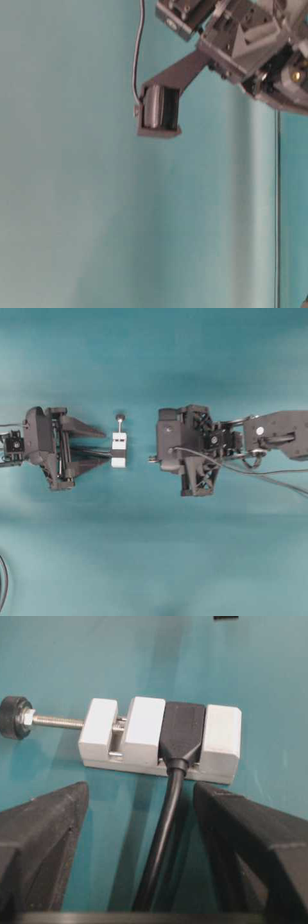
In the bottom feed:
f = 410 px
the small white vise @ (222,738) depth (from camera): 15.9 centimetres
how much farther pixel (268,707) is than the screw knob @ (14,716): 3.6 centimetres
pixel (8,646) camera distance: 22.7 centimetres
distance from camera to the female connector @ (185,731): 16.3 centimetres
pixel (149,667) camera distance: 21.8 centimetres
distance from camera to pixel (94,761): 17.5 centimetres
